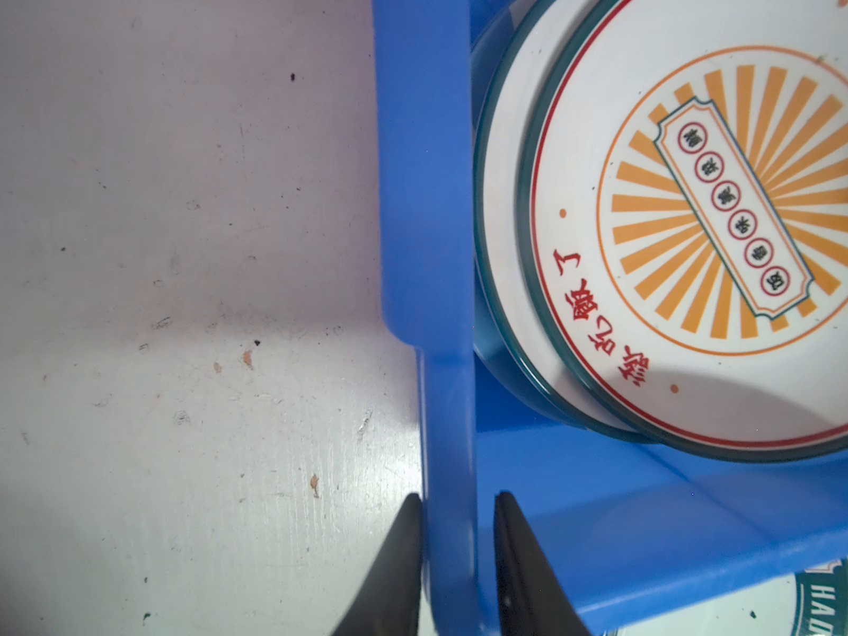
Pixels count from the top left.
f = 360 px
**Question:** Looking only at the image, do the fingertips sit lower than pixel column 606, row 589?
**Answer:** No.

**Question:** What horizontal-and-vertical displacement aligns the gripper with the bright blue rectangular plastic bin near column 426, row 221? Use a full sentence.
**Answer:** The sideways and vertical offset from the gripper's axis to the bright blue rectangular plastic bin near column 426, row 221 is 6 millimeters left and 70 millimeters up.

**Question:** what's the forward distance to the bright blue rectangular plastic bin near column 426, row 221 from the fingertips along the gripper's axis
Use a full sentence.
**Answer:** In the pointing direction, the distance still to close between the jaws and the bright blue rectangular plastic bin near column 426, row 221 is 14 millimeters.

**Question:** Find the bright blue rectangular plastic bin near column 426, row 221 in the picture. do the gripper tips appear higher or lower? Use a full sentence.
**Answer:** The gripper tips are lower in the picture.

